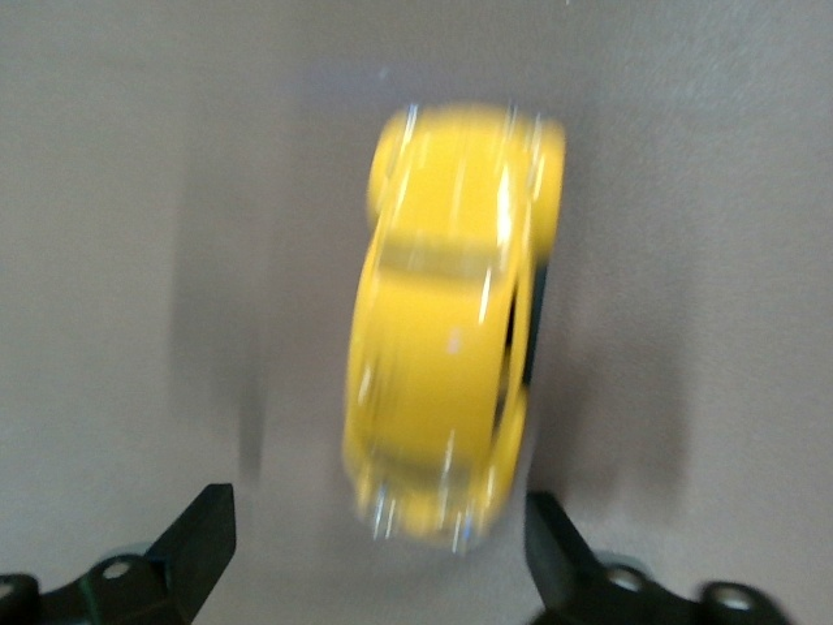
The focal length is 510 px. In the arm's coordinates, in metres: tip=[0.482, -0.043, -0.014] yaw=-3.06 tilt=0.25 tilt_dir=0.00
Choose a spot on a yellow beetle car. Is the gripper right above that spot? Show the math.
Yellow beetle car: at (464, 188)
Where the gripper would land: (386, 497)
Gap right in the image ≈ 0.031 m
Gap up in the image ≈ 0.091 m
Image right, in the arm's axes = (cos(yaw), sin(yaw)) = (cos(-3.06), sin(-3.06)) = (-0.997, -0.082)
Image up, in the arm's axes = (-sin(yaw), cos(yaw)) = (0.082, -0.997)
Move = gap right × image right + gap up × image up = 0.031 × (-0.997, -0.082) + 0.091 × (0.082, -0.997) = (-0.023, -0.093) m
Target = tip + move = (0.482, -0.043) + (-0.023, -0.093) = (0.459, -0.136) m
Distance to move = √((-0.023)² + (-0.093)²) = 0.096 m
Lined up (within 0.02 m)? 0.096 ≥ 0.02, so no
